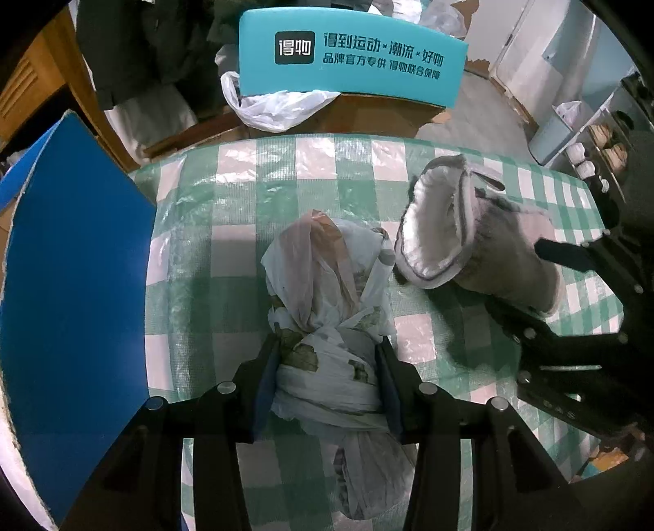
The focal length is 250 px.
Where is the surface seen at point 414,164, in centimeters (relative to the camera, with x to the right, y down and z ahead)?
(7.4, -9.2, 18.5)

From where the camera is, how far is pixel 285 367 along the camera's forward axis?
9.7cm

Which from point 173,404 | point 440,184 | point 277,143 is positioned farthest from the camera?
point 277,143

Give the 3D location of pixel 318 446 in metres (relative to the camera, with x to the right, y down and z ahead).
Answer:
(-0.005, 0.107, 0.130)

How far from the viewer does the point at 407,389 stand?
0.253ft

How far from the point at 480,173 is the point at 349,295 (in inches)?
4.10

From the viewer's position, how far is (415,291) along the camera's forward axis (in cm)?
17.1

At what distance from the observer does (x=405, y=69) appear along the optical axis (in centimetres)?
26.0

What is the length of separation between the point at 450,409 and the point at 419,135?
34.41 inches

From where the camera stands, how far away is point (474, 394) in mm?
156

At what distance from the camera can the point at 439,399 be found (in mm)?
68

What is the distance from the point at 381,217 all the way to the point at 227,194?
0.112 meters

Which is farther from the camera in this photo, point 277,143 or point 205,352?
point 277,143

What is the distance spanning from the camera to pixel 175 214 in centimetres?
15.1

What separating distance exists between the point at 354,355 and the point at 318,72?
1.134ft

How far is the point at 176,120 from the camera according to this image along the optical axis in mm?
473

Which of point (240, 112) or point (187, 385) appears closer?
point (187, 385)

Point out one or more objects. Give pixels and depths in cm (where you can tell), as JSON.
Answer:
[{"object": "blue board", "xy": [74, 286]}, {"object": "white plastic bag", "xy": [278, 106], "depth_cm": 28.1}, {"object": "green-checked tablecloth", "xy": [245, 196], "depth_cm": 16.2}]
